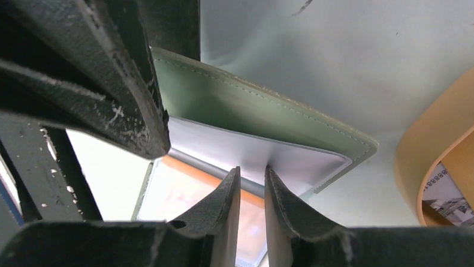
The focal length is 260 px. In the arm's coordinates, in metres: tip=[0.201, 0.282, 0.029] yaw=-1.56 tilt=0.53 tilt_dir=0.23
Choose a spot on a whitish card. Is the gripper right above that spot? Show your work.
Whitish card: at (298, 156)
Where the gripper would land: (252, 170)
Error right in the picture ≈ 0.025 m
Error up in the picture ≈ 0.019 m
Picture right, in the arm's axes = (cos(yaw), sin(yaw)) = (cos(-1.56), sin(-1.56)) = (0.011, -1.000)
Picture up, in the arm's axes = (-sin(yaw), cos(yaw)) = (1.000, 0.011)
Move = error right × picture right + error up × picture up = 0.025 × (0.011, -1.000) + 0.019 × (1.000, 0.011) = (0.019, -0.025) m
New position = tip + move = (0.201, 0.282) + (0.019, -0.025) = (0.220, 0.257) m
Length of the move = √(0.019² + (-0.025)²) = 0.031 m
Lined up (within 0.02 m)? 0.031 ≥ 0.02, so no
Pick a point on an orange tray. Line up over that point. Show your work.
Orange tray: at (414, 141)
Where the gripper would land: (252, 170)
Error right in the picture ≈ 0.081 m
Error up in the picture ≈ 0.026 m
Picture right, in the arm's axes = (cos(yaw), sin(yaw)) = (cos(-1.56), sin(-1.56)) = (0.011, -1.000)
Picture up, in the arm's axes = (-sin(yaw), cos(yaw)) = (1.000, 0.011)
Move = error right × picture right + error up × picture up = 0.081 × (0.011, -1.000) + 0.026 × (1.000, 0.011) = (0.027, -0.081) m
New position = tip + move = (0.201, 0.282) + (0.027, -0.081) = (0.228, 0.201) m
Length of the move = √(0.027² + (-0.081)²) = 0.085 m
Already lined up (within 0.02 m)? 0.085 ≥ 0.02, so no
